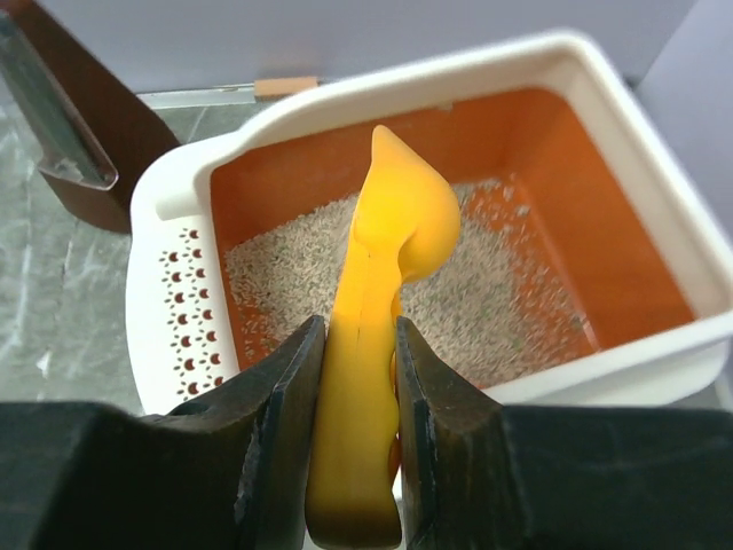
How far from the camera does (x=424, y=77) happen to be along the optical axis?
1.050ft

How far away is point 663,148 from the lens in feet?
0.963

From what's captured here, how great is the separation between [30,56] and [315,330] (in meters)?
0.326

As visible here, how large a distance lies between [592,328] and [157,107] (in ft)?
1.722

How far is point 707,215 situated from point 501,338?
0.183 metres

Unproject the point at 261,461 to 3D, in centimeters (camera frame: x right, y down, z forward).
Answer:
(-1.7, 2.8, 6.7)

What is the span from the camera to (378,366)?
0.423 feet

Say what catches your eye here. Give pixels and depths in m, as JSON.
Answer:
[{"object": "orange scoop", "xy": [384, 298], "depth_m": 0.150}]

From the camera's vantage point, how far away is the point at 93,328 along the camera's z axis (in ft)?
1.350

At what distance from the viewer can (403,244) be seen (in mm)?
183

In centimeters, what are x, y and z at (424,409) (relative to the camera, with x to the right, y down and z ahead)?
(0.8, 2.3, 7.6)

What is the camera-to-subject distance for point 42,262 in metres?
0.436

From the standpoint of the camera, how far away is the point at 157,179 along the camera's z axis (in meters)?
0.334

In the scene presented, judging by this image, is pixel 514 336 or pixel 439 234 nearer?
pixel 439 234

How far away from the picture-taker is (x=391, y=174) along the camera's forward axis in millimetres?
198

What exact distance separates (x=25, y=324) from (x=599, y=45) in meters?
0.662

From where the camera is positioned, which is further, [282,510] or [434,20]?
[434,20]

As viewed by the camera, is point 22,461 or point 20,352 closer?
point 22,461
